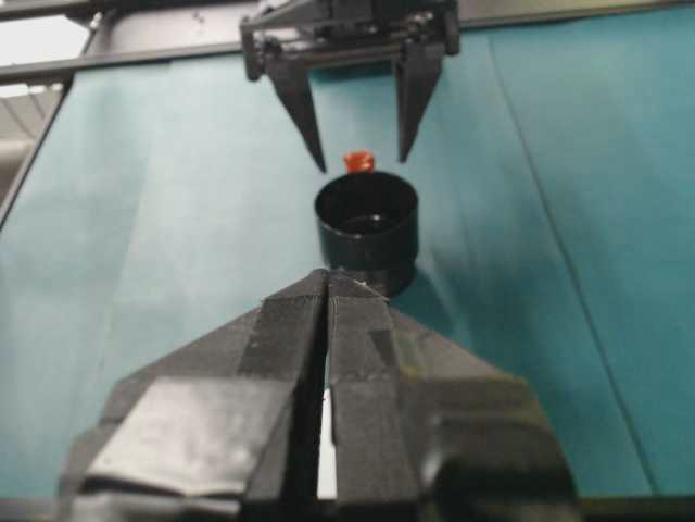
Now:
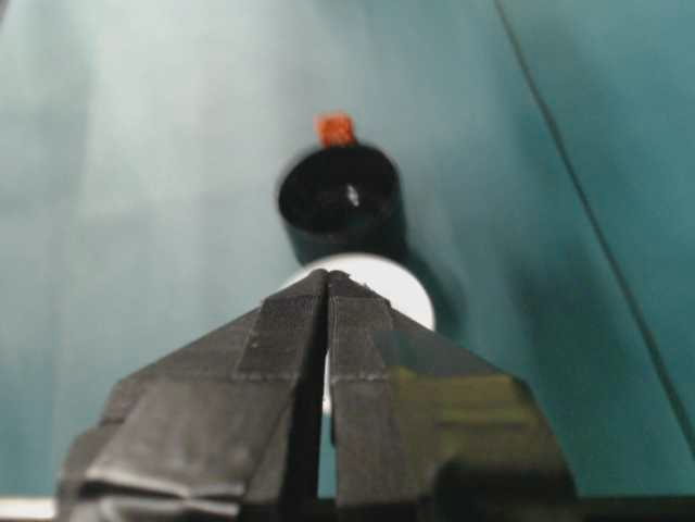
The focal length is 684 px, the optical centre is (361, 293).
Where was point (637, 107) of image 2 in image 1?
[656, 271]
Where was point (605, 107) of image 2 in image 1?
[626, 268]
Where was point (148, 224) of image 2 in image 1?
[181, 323]
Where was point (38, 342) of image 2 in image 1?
[57, 422]
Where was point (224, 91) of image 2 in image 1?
[269, 209]
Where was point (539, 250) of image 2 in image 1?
[555, 395]
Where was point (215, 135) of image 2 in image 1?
[256, 248]
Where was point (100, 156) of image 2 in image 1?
[144, 253]
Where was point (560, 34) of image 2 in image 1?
[588, 197]
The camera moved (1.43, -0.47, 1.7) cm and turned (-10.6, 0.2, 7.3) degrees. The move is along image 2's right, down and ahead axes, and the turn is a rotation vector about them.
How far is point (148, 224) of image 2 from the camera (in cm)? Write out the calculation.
Same point in image 1: (181, 323)
Lens distortion: small
With the camera's turn undone = (181, 323) rotated by (10.6, -0.2, -7.3) degrees = (175, 219)
Disparity in x = 175 - 148 = 27 px
Pixels from centre = 175 - 361 = -186 px
Depth = (focal length * move right - pixels from centre * move ahead) / disparity = (684 * 1.43 - (-186) * 1.7) / 27 = (978.12 - (-316.2)) / 27 = 1294.32 / 27 = 47.9 cm
